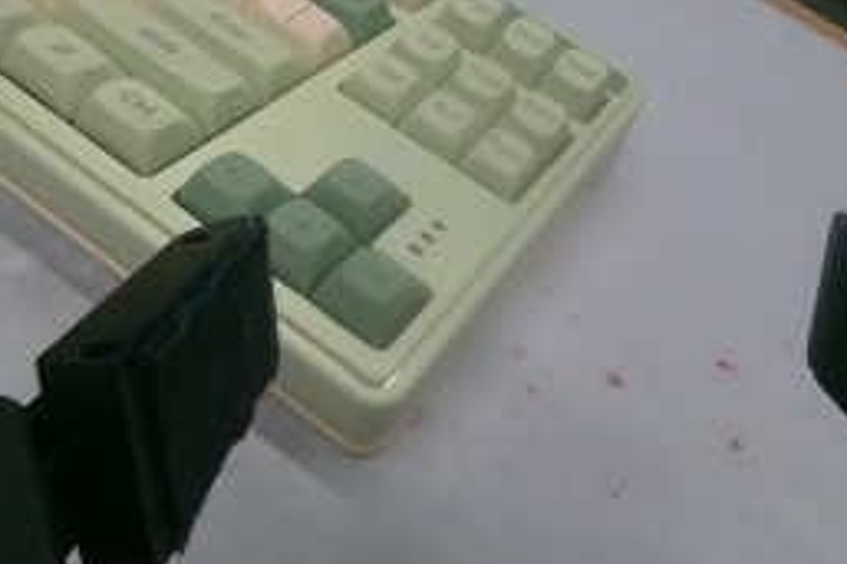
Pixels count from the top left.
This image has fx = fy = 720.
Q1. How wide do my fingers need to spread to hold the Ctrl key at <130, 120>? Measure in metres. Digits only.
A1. 0.023

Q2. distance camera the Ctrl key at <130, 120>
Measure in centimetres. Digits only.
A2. 15.7

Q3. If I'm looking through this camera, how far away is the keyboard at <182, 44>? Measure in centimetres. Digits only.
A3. 17.6

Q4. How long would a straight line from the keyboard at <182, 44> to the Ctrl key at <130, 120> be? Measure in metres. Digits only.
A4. 0.029

